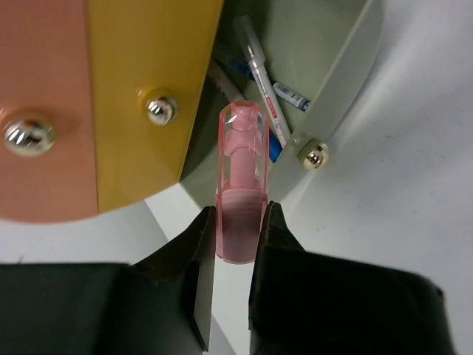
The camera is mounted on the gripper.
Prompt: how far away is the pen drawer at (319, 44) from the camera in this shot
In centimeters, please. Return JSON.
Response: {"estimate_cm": 21}

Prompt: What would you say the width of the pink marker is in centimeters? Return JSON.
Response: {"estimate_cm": 2}

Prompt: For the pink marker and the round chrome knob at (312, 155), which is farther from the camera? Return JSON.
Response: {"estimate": "round chrome knob"}

